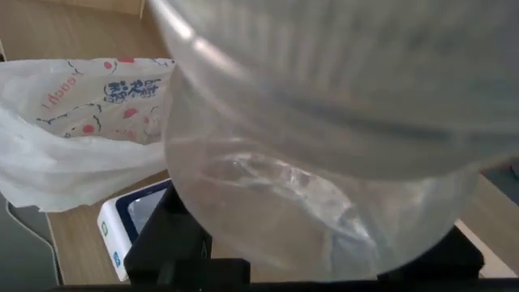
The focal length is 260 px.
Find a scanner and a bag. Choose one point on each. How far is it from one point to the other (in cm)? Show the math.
Scanner: at (133, 223), depth ≈ 34.3 cm
Bag: at (81, 139), depth ≈ 32.4 cm
Difference across the image ≈ 12.3 cm
Depth difference = 34.3 − 32.4 = 1.9 cm
Distance = √(difference across the image² + depth difference²) = √(12.3² + 1.9²) = 12.4 cm
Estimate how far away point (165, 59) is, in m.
0.50
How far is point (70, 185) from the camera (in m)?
0.35
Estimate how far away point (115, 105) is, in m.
0.47
